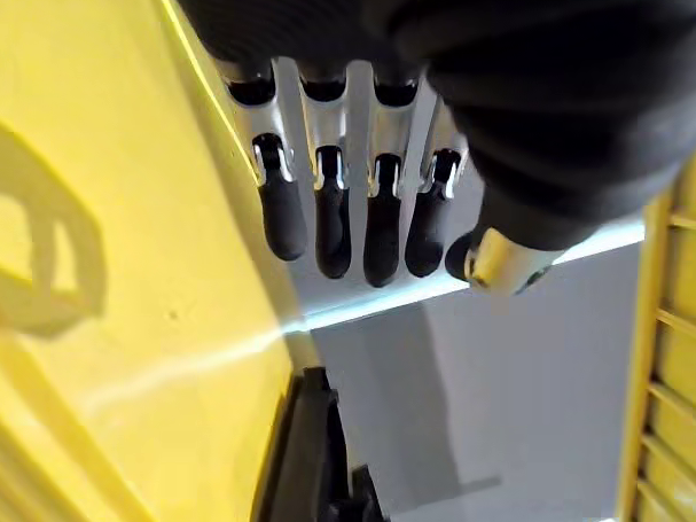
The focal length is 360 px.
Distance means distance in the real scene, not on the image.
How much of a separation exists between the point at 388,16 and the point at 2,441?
15.3 centimetres

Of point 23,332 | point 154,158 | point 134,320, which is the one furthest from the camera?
point 154,158

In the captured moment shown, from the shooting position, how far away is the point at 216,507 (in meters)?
0.190

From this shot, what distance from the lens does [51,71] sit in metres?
0.155

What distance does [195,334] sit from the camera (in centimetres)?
21.9

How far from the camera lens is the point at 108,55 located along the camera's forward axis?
0.208 m

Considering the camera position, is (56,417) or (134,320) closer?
(56,417)

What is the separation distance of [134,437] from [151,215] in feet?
0.386

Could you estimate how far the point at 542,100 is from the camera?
5.1cm

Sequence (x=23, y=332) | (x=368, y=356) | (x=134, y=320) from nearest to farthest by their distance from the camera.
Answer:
(x=23, y=332), (x=134, y=320), (x=368, y=356)

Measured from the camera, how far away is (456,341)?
3.263ft

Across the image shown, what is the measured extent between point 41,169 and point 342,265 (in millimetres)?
117

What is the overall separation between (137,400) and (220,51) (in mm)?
145

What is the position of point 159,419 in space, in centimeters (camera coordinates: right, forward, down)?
(-8.7, 16.5, 7.4)

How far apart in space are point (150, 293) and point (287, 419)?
0.752 ft

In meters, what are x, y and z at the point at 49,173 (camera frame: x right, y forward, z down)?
(-0.113, 0.140, -0.033)

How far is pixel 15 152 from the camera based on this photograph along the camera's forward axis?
0.126 meters

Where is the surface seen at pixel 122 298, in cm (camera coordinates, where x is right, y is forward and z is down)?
(-10.1, 16.2, 1.7)

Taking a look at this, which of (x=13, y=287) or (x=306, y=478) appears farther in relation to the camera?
(x=306, y=478)

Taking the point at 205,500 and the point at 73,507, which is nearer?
the point at 73,507

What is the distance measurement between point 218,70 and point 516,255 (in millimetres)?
86

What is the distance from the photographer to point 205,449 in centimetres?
19.5

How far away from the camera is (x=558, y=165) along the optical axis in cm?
5.7
